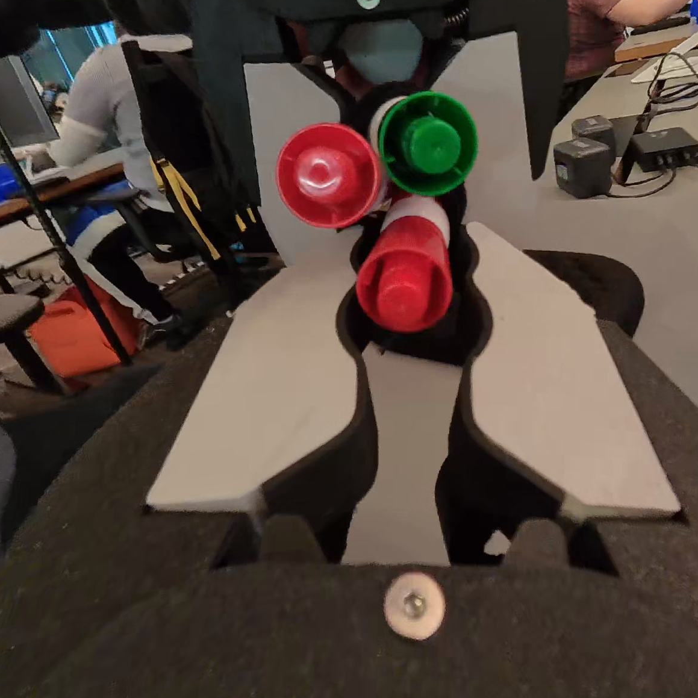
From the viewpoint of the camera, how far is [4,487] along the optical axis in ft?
1.290

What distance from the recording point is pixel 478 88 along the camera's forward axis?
11.9 centimetres

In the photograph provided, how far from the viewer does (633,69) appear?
3.688ft

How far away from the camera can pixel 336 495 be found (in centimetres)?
7.6

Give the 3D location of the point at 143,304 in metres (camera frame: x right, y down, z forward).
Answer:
(-0.795, -0.204, 2.048)

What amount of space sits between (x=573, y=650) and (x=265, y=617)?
0.098ft

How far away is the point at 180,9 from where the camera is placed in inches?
8.08

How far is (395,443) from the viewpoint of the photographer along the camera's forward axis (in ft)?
0.871

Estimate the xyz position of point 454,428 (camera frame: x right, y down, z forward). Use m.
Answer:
(0.019, 0.013, 0.086)

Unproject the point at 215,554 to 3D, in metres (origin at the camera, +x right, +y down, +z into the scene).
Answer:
(-0.015, 0.023, 0.064)

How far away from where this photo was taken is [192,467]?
73 millimetres

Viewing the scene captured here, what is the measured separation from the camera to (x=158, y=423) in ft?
0.257

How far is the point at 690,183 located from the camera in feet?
1.621
